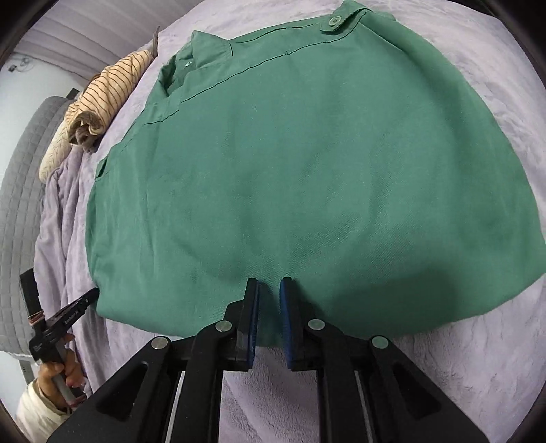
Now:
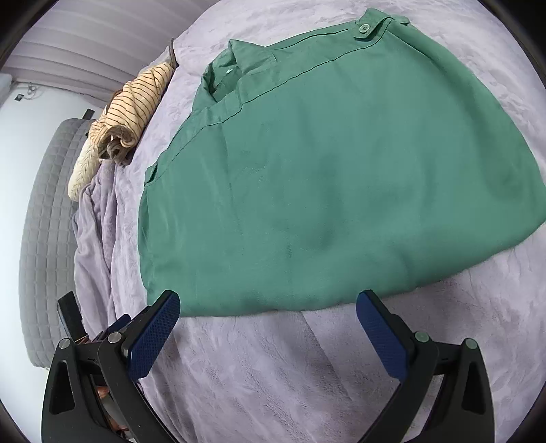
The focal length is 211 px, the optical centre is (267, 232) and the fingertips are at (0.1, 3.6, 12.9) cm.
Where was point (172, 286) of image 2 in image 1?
[104, 288]
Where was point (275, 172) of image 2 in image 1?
[189, 185]
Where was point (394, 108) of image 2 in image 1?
[345, 112]
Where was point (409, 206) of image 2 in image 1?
[340, 244]
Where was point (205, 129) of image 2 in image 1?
[145, 127]
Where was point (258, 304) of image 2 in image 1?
[163, 326]
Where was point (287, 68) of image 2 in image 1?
[236, 62]
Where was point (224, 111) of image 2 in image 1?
[166, 109]
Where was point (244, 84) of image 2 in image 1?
[189, 79]
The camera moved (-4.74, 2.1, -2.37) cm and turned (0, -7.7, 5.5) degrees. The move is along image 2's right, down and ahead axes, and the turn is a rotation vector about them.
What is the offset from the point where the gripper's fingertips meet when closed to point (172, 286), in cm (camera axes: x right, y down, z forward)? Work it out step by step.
In image 1: (104, 288)
Lens distortion: too large to triangulate
Depth by eye ~ 26.3 cm
Right of the camera ~ -13.1 cm
Down from the camera ~ 7.4 cm
Offset = (right, down, depth) - fingertips = (-13.1, 7.4, 26.3) - (0.1, 3.6, 12.9) = (-13.2, 3.8, 13.4) cm
Between the fingers? no
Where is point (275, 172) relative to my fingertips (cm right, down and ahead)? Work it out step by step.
In image 1: (189, 185)
Lens distortion: small
Without the rotation = (189, 185) rotated by (0, 7.7, -5.5) degrees = (216, 193)
Shift in x = 216 - 275 = -59 px
Pixels from centre = 216 - 267 = -51 px
Depth = (focal length * move right - pixels from centre * move ahead) / shift = (211 * (-4.74) - (-51) * (-2.37)) / (-59) = (-1000.14 - 120.87) / (-59) = -1121.01 / (-59) = 19.0 cm
Right of the camera ~ 0.7 cm
Down from the camera ~ -5.6 cm
Offset = (right, down, depth) - fingertips = (0.7, -5.6, 19.0) - (0.1, 3.6, 12.9) = (0.6, -9.2, 6.1) cm
Between the fingers? no
